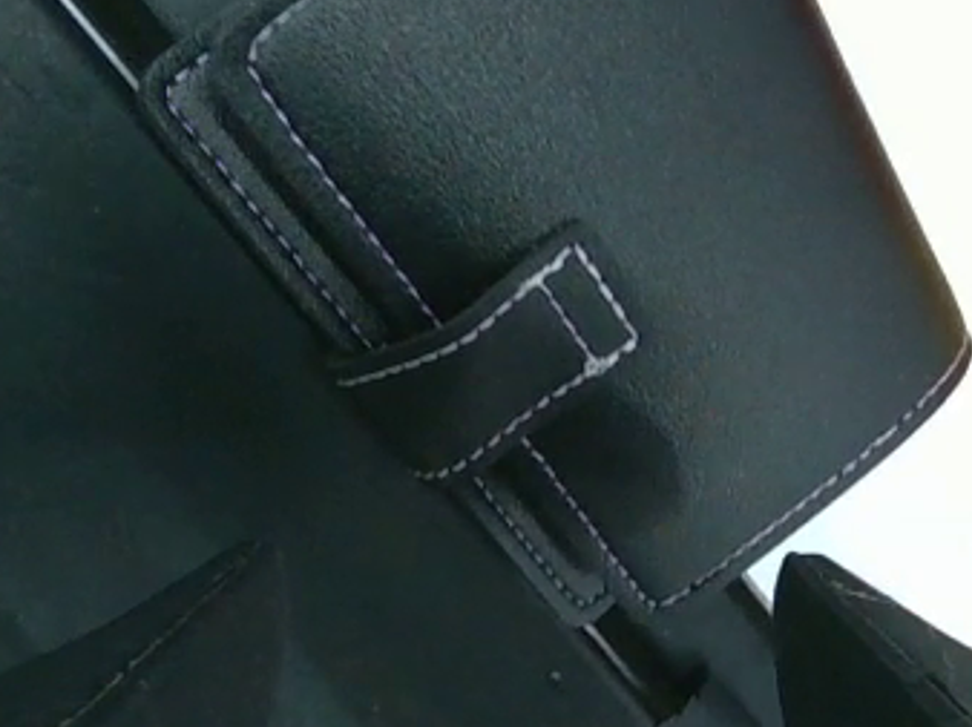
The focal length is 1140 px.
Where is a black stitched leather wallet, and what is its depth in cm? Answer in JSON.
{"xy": [533, 127], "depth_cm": 13.5}
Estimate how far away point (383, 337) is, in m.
0.148
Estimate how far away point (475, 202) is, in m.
0.137
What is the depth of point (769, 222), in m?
0.150
